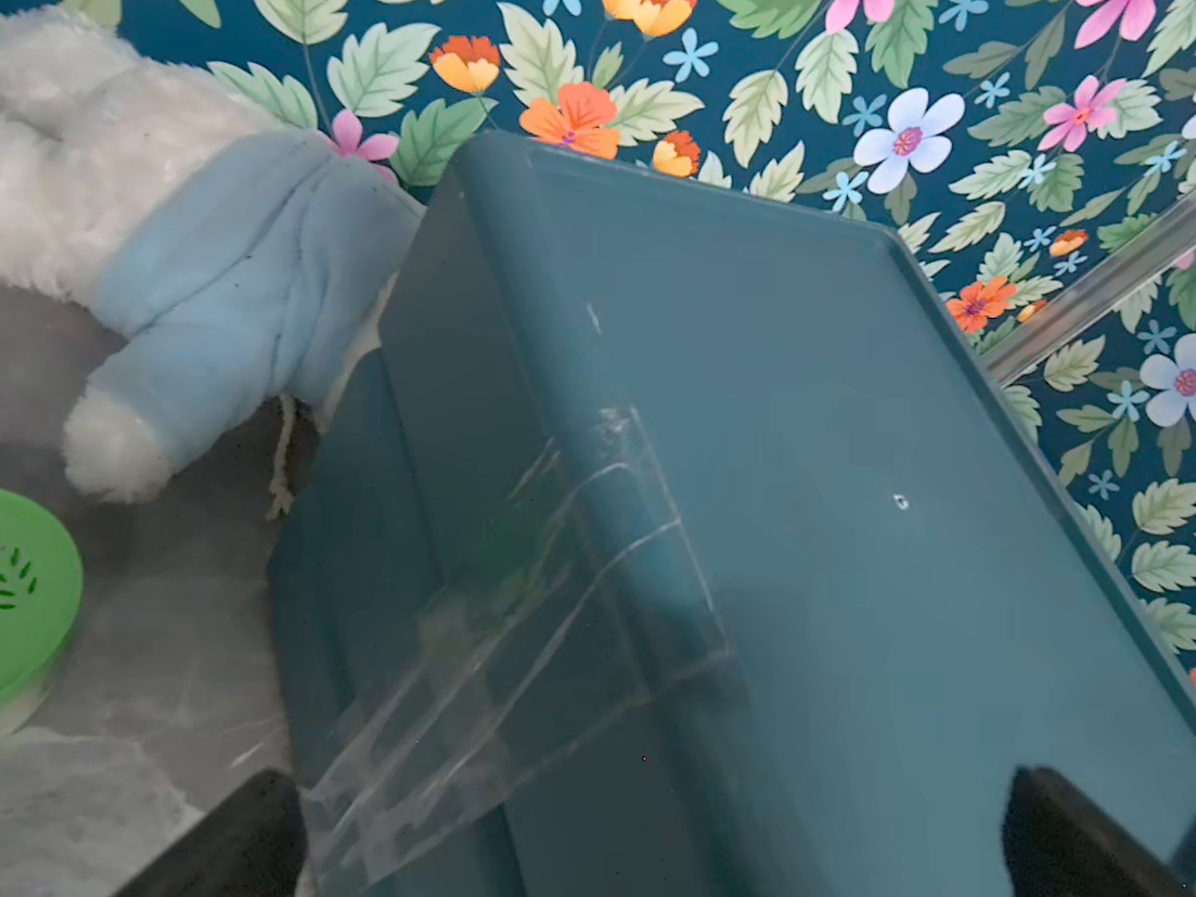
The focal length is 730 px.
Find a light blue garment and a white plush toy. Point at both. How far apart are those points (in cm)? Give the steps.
Light blue garment: pixel (243, 283), depth: about 28.4 cm
White plush toy: pixel (113, 188), depth: about 27.4 cm
Gap across the image: about 5.5 cm
Depth gap = 28.4 - 27.4 = 1.0 cm
Straight-line distance = sqrt(gap across the image^2 + depth gap^2) = sqrt(5.5^2 + 1.0^2) = 5.6 cm
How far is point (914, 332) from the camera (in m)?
0.245
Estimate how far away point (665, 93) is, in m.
0.483
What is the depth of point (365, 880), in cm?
21.7
